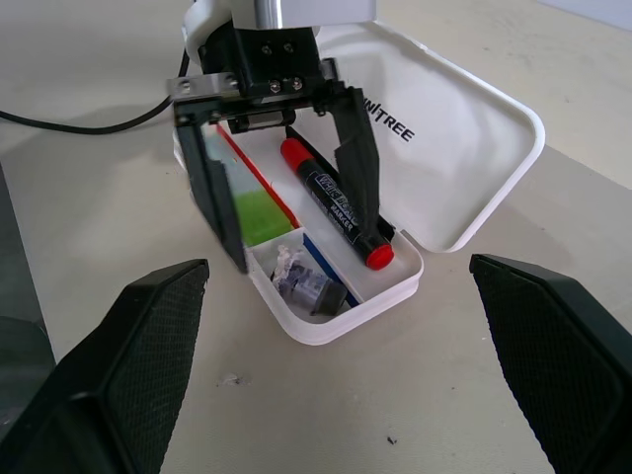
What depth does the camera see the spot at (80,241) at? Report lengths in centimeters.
Depth: 21.9cm.

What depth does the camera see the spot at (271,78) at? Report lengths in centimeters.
Depth: 16.5cm.

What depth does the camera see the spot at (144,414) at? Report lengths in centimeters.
Depth: 6.5cm.

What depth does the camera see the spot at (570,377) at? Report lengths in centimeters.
Depth: 6.5cm.

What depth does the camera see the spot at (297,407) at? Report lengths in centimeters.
Depth: 16.5cm.

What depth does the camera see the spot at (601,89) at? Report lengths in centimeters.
Depth: 41.6cm.

